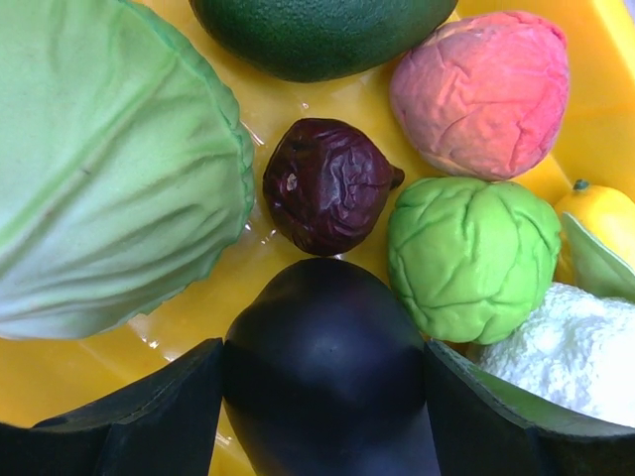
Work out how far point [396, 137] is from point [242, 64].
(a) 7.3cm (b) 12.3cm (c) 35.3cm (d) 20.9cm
(a)
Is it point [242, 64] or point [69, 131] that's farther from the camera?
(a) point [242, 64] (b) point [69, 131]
(a)
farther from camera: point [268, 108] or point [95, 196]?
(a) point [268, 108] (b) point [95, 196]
(a)
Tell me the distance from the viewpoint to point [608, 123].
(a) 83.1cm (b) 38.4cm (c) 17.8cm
(c)
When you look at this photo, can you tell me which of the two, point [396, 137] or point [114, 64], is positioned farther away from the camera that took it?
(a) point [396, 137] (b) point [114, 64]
(a)
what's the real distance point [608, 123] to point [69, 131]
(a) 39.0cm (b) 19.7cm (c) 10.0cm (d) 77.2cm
(b)
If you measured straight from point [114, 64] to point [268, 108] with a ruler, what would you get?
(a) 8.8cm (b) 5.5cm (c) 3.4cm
(a)
